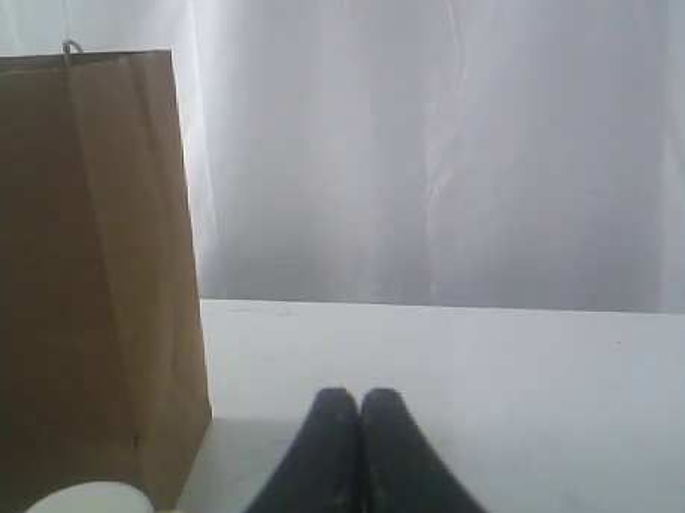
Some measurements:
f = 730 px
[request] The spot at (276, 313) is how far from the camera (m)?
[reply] 0.764 m
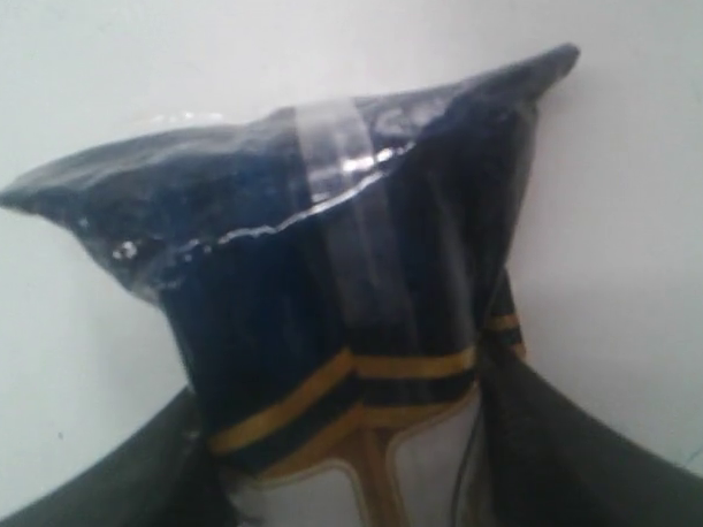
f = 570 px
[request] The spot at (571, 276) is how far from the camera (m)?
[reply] 0.115 m
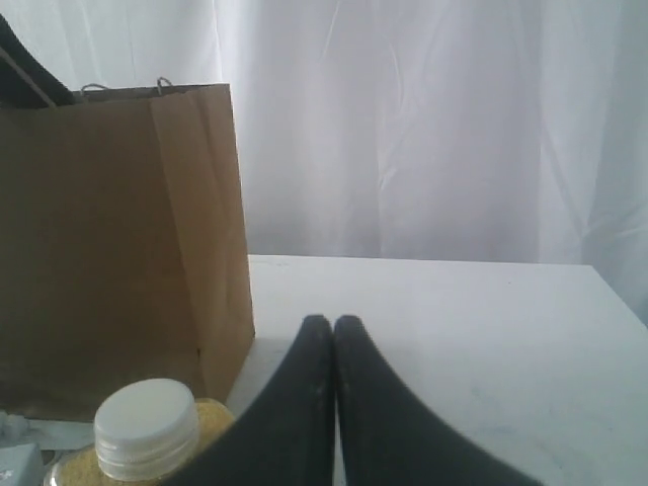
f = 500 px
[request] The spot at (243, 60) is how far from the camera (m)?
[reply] 0.771 m
